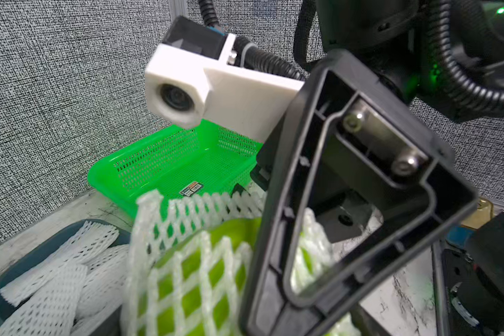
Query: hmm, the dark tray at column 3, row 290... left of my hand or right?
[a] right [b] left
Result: [b] left
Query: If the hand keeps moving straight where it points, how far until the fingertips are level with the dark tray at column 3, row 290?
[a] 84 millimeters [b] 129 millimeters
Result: [b] 129 millimeters
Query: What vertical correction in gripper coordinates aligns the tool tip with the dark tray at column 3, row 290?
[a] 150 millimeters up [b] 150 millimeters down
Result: [b] 150 millimeters down
